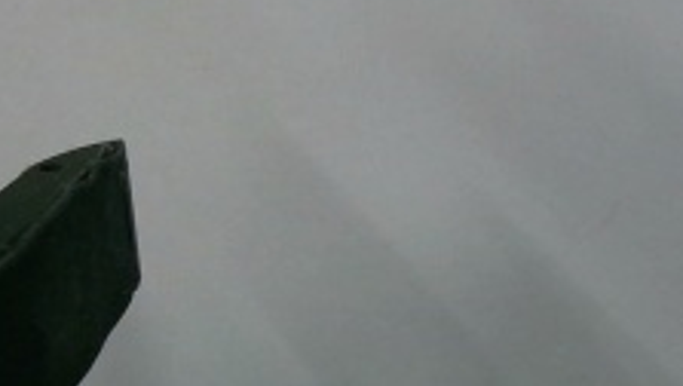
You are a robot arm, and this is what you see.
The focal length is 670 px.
distance camera to pixel (169, 22):
6.0 inches
camera depth of pixel (445, 22):
6.1 inches
pixel (611, 268) z-depth:
5.3 inches
farther of pixel (470, 4) and pixel (448, 277):
pixel (470, 4)
straight-line distance pixel (280, 133) to pixel (448, 277):
1.8 inches
measured depth of pixel (513, 234):
5.4 inches
pixel (280, 133) depth (from camera):
5.7 inches
